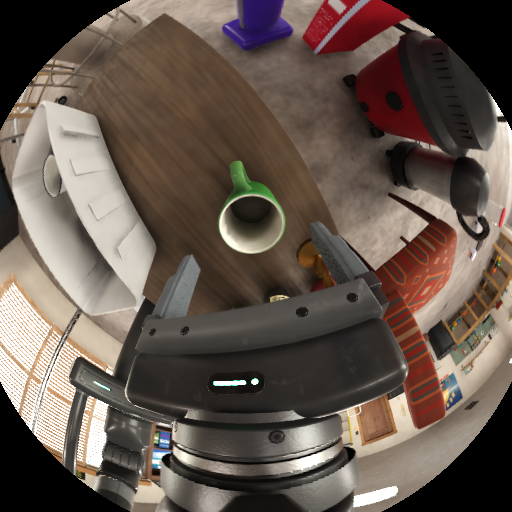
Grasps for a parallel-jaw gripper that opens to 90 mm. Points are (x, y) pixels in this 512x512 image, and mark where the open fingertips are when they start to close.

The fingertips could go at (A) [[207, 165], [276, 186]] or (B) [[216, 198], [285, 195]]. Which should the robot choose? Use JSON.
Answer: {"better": "B", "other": "slips"}

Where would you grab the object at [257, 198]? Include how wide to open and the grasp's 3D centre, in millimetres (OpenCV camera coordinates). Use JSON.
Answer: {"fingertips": [[220, 200], [286, 215]], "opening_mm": 90, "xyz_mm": [-2, -63, 216]}

